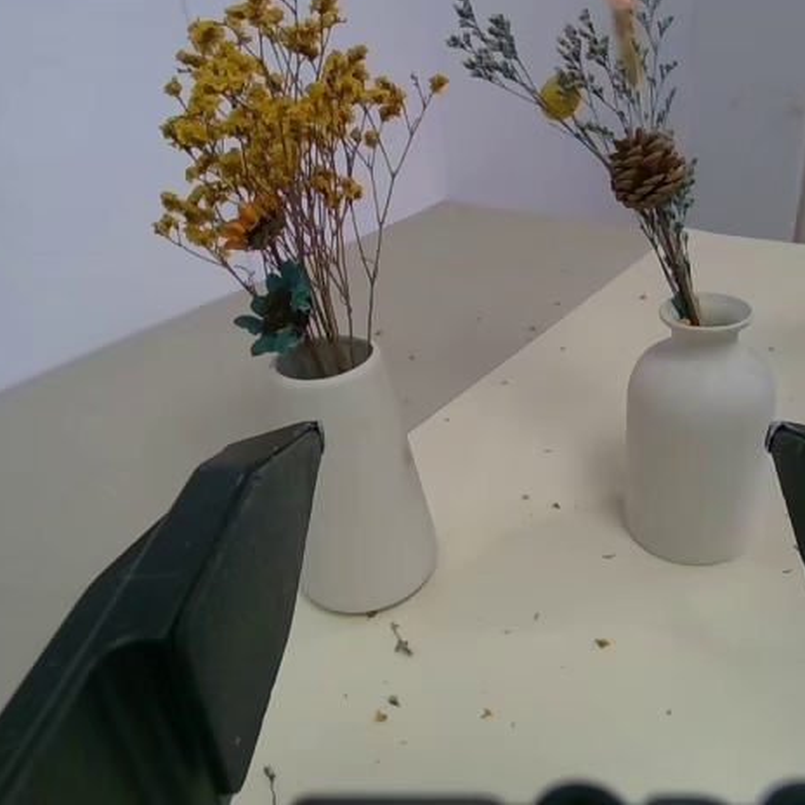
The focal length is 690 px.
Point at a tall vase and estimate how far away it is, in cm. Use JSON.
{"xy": [703, 389], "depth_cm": 32.8}
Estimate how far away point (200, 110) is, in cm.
26.0
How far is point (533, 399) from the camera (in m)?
0.540
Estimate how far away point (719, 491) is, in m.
0.350
